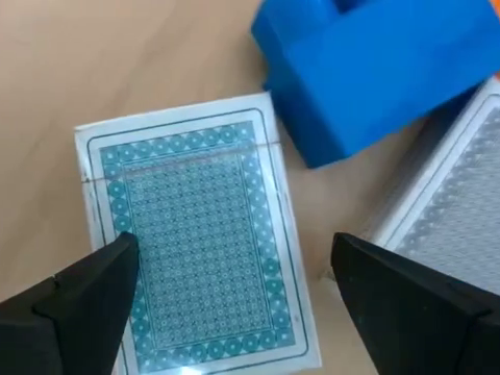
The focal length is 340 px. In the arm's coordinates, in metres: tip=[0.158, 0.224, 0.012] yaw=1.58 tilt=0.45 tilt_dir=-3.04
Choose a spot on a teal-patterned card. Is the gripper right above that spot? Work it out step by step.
Teal-patterned card: at (199, 240)
Going straight down, the gripper lands at: (233, 247)
Gap right in the picture ≈ -0.011 m
Gap up in the picture ≈ 0.003 m
Picture right, in the arm's axes = (cos(yaw), sin(yaw)) = (cos(1.58), sin(1.58)) = (-0.009, 1.000)
Picture up, in the arm's axes = (-sin(yaw), cos(yaw)) = (-1.000, -0.009)
Move = gap right × picture right + gap up × picture up = -0.011 × (-0.009, 1.000) + 0.003 × (-1.000, -0.009) = (-0.003, -0.011) m
Target = tip + move = (0.158, 0.224) + (-0.003, -0.011) = (0.155, 0.213) m
Distance to move = √((-0.003)² + (-0.011)²) = 0.011 m
Lined up (within 0.02 m)? 0.011 < 0.02, so yes
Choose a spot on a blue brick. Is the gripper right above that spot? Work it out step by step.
Blue brick: at (377, 63)
Going straight down, the gripper lands at: (233, 247)
Gap right in the picture ≈ 0.044 m
Gap up in the picture ≈ 0.056 m
Picture right, in the arm's axes = (cos(yaw), sin(yaw)) = (cos(1.58), sin(1.58)) = (-0.009, 1.000)
Picture up, in the arm's axes = (-sin(yaw), cos(yaw)) = (-1.000, -0.009)
Move = gap right × picture right + gap up × picture up = 0.044 × (-0.009, 1.000) + 0.056 × (-1.000, -0.009) = (-0.056, 0.043) m
Target = tip + move = (0.158, 0.224) + (-0.056, 0.043) = (0.102, 0.267) m
Distance to move = √((-0.056)² + 0.043²) = 0.071 m
Lined up (within 0.02 m)? 0.071 ≥ 0.02, so no
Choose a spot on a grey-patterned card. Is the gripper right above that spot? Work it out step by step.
Grey-patterned card: at (464, 198)
Going straight down, the gripper lands at: (233, 247)
Gap right in the picture ≈ 0.083 m
Gap up in the picture ≈ 0.016 m
Picture right, in the arm's axes = (cos(yaw), sin(yaw)) = (cos(1.58), sin(1.58)) = (-0.009, 1.000)
Picture up, in the arm's axes = (-sin(yaw), cos(yaw)) = (-1.000, -0.009)
Move = gap right × picture right + gap up × picture up = 0.083 × (-0.009, 1.000) + 0.016 × (-1.000, -0.009) = (-0.017, 0.083) m
Target = tip + move = (0.158, 0.224) + (-0.017, 0.083) = (0.141, 0.307) m
Distance to move = √((-0.017)² + 0.083²) = 0.085 m
Lined up (within 0.02 m)? 0.085 ≥ 0.02, so no
